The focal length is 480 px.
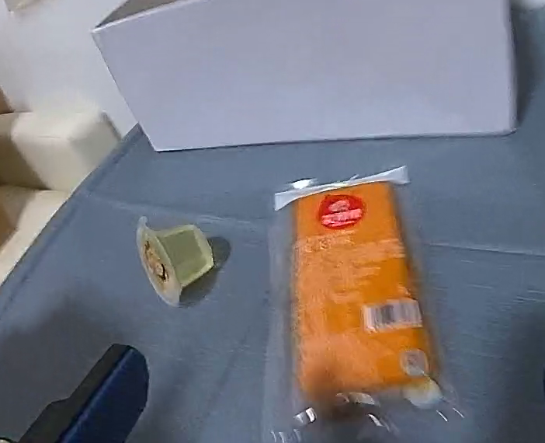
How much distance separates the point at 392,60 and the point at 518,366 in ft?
0.595

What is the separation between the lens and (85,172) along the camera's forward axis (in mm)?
870

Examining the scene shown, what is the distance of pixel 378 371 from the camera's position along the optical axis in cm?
18.4

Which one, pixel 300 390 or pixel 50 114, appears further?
pixel 50 114

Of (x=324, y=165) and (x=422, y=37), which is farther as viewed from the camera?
(x=324, y=165)

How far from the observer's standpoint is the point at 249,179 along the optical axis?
0.325 meters

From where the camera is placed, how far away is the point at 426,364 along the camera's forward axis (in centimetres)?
18.0

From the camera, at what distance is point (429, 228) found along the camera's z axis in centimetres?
24.1

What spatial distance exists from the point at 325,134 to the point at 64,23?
2.103ft

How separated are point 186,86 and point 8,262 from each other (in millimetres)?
696

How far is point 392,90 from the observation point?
277 millimetres

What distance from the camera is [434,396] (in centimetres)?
17.8

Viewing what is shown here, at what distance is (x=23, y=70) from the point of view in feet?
2.990

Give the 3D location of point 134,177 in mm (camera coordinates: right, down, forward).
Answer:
(-113, -35, 380)

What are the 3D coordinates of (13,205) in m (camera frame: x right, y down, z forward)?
(-0.599, -0.033, 0.984)

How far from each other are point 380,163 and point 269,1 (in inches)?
4.75

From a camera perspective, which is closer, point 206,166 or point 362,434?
point 362,434

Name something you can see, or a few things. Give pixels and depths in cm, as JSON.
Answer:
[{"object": "small round jelly cup", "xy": [178, 257], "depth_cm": 25.6}, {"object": "white box", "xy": [327, 62], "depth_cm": 27.8}, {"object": "orange snack packet", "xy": [358, 294], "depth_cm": 21.1}]
